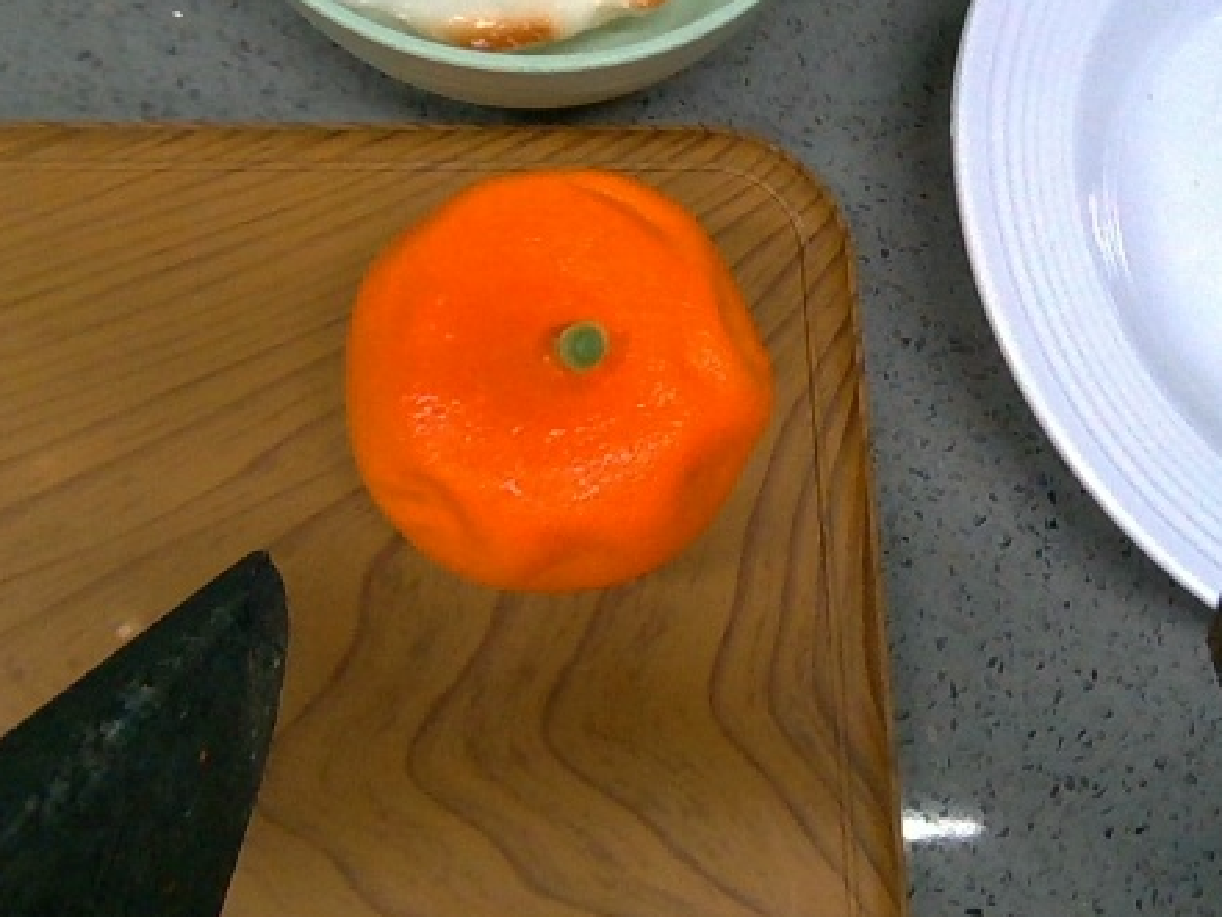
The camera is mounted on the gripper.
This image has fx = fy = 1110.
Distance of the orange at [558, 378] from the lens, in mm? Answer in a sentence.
By my estimate, the orange at [558, 378] is 171 millimeters from the camera.
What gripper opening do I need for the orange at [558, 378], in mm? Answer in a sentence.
The width across the orange at [558, 378] works out to 69 millimeters.
